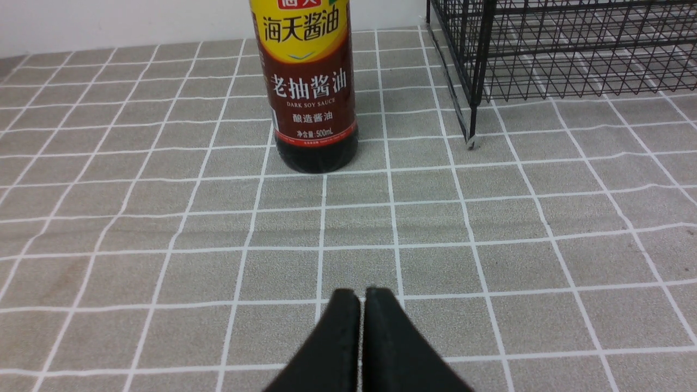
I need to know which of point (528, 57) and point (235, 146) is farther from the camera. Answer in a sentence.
Between point (235, 146) and point (528, 57), the one that lies farther from the camera is point (528, 57).
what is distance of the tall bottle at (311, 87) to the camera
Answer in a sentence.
The depth of the tall bottle at (311, 87) is 31.9cm.
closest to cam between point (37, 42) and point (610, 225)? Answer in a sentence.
Of point (37, 42) and point (610, 225), the lower depth value goes to point (610, 225).
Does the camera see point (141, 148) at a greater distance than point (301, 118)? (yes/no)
yes
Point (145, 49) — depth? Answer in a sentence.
The scene depth at point (145, 49) is 54.8cm.
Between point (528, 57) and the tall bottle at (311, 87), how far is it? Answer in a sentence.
The vector from the tall bottle at (311, 87) to point (528, 57) has a length of 26.9cm.
